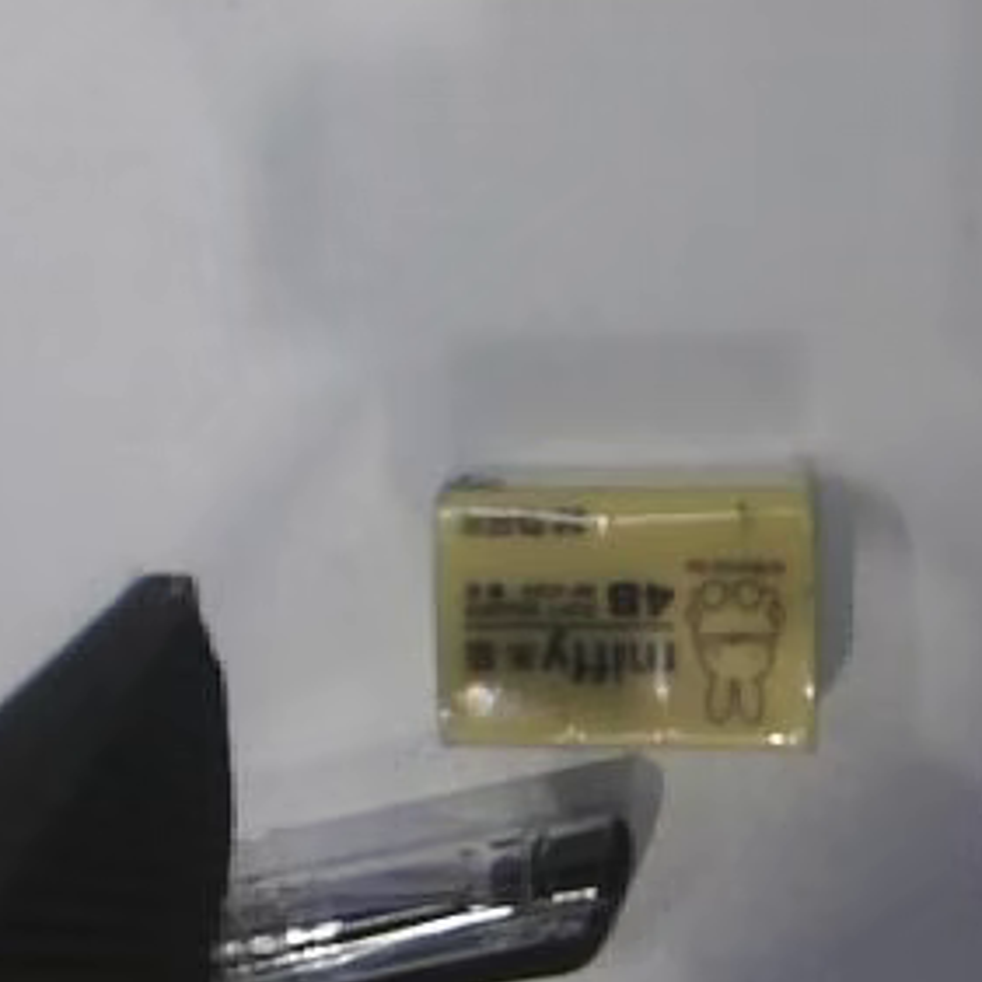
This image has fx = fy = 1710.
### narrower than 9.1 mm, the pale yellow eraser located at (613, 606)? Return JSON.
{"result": false}

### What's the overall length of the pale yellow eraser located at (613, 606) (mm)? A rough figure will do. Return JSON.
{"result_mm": 31}

